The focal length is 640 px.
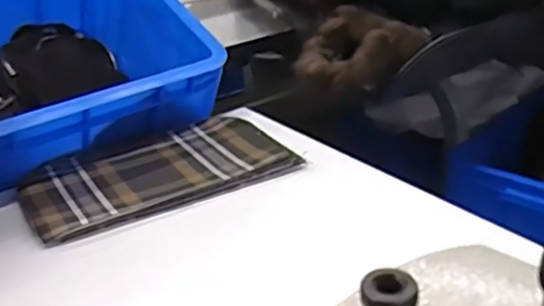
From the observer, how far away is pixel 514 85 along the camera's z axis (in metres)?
1.500

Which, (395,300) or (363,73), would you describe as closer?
(395,300)

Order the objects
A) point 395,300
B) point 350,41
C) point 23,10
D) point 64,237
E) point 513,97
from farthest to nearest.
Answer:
point 513,97 > point 350,41 > point 23,10 > point 64,237 > point 395,300

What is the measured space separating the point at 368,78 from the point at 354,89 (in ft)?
0.090

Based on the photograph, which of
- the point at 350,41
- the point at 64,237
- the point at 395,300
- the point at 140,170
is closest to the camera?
the point at 395,300

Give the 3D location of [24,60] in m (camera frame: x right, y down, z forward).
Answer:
(-0.334, -0.125, 0.864)

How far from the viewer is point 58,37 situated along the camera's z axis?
0.916m

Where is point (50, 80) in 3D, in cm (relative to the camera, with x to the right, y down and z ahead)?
(-30.9, -10.0, 89.0)

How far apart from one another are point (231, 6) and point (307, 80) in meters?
0.284

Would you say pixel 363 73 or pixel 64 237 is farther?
pixel 363 73

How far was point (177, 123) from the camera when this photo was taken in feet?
2.551

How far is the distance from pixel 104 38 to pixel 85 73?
0.364ft

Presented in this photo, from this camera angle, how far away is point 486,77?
1.529 meters

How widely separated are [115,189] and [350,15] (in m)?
0.621

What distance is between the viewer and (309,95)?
1.017 m

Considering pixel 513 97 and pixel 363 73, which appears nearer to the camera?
pixel 363 73

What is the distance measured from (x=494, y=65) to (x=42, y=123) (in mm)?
1199

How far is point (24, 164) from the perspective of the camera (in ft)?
2.154

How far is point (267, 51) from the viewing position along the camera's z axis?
1.151 metres

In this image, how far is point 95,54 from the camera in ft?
3.055

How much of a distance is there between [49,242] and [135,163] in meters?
0.142

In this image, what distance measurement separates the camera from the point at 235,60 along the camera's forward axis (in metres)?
1.143

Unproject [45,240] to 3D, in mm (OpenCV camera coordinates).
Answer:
(-197, 76, 553)
